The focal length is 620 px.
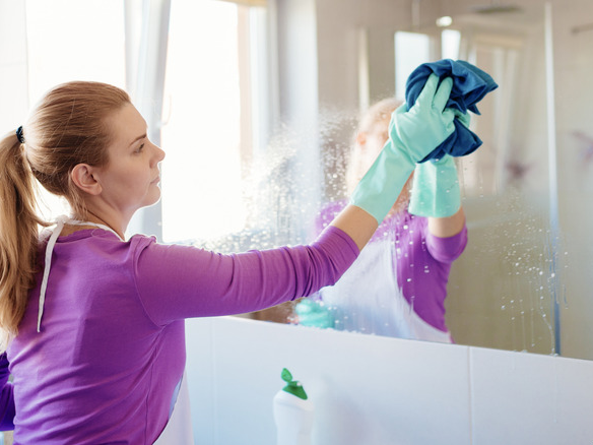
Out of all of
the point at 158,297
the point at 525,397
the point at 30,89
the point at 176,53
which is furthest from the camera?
the point at 30,89

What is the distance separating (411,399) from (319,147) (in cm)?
51

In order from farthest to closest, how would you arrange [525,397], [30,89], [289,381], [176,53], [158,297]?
[30,89]
[176,53]
[289,381]
[525,397]
[158,297]

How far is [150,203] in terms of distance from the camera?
99 centimetres

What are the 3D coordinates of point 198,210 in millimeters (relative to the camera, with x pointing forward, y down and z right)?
(1439, -27, -224)

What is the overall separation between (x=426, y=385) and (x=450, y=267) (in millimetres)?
222

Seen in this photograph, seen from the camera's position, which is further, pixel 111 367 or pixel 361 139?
pixel 361 139

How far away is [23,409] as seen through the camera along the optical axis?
3.09ft

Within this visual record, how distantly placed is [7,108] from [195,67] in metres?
0.69

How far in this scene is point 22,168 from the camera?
0.94 meters

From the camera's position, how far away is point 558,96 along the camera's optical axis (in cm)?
93

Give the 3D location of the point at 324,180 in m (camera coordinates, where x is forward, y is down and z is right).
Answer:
(1.23, -0.08, 0.06)

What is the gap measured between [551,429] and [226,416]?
29.1 inches

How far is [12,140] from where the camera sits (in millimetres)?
933

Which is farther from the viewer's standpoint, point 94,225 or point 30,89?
point 30,89

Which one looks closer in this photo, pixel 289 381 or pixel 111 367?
pixel 111 367

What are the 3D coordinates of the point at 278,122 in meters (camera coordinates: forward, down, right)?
(1.29, -0.21, -0.04)

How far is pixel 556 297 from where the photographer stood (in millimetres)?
965

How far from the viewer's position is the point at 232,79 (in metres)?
1.35

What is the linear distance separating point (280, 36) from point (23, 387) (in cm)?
80

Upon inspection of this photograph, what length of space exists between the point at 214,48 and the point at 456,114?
63 centimetres

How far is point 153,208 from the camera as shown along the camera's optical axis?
1528 millimetres

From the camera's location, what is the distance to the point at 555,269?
3.16ft
